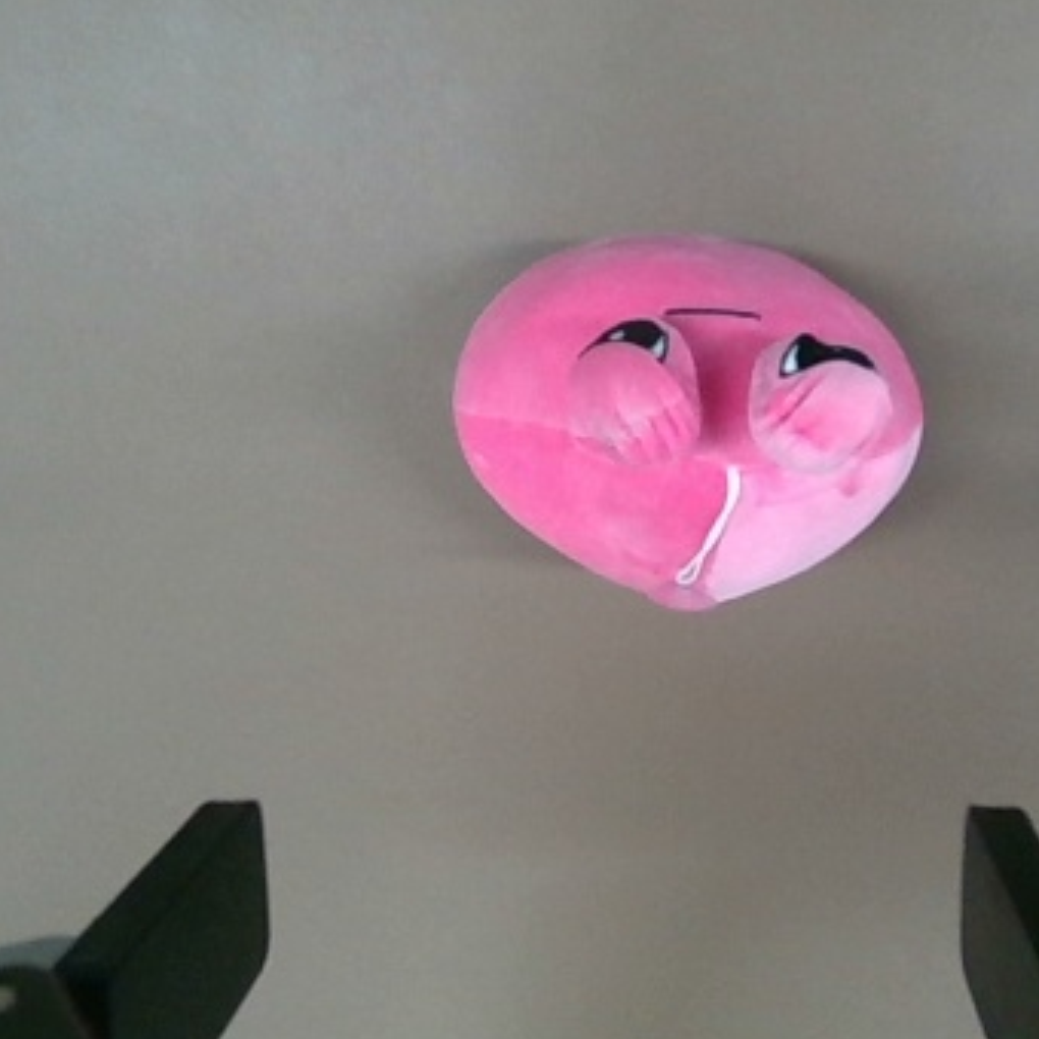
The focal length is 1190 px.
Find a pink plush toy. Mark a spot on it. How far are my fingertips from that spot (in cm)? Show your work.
Where the fingertips would meet: at (613, 876), depth ≈ 16.4 cm
Pink plush toy: at (682, 407), depth ≈ 37.5 cm
Forward = object depth - fingertip depth = 37.5 - 16.4 = 21.1 cm
Right of the fingertips ≈ 0.9 cm
Down from the fingertips ≈ -6.9 cm
Distance = √(forward² + right² + down²) = √(21.1² + 0.9² + (-6.9)²) = 22.2 cm
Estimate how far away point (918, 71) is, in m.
0.543
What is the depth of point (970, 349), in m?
0.571
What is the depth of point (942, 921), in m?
0.633
